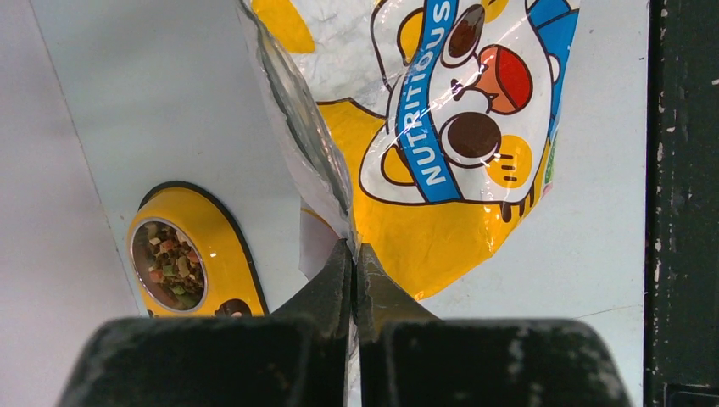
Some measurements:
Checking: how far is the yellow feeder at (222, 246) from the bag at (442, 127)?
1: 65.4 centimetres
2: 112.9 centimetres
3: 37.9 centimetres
3
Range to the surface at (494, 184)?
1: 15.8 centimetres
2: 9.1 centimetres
1
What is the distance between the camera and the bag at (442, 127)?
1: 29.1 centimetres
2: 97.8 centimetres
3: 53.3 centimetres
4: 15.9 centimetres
4
